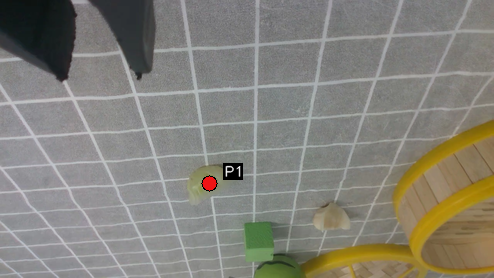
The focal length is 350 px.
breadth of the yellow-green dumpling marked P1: 0.031 metres
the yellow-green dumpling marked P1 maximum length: 0.049 metres
